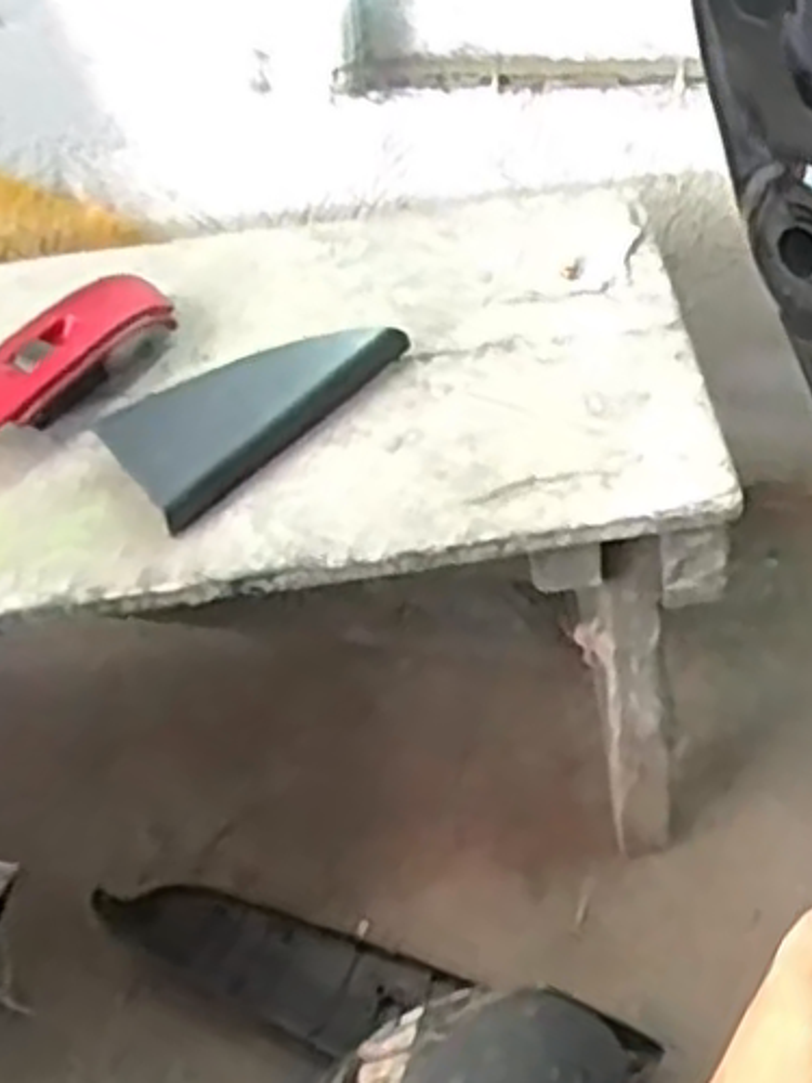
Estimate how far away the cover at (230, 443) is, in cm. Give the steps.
Endpoints: (156, 507), (398, 329)
Actual span ≈ 17.9 cm
Span in pixels = sqrt((398 - 156)^2 + (507 - 329)^2) = 300 px
Focal length ≈ 1290 px
Distance = focal length * actual span / span in pixels = 1290 * 17.9 / 300 = 77.0 cm
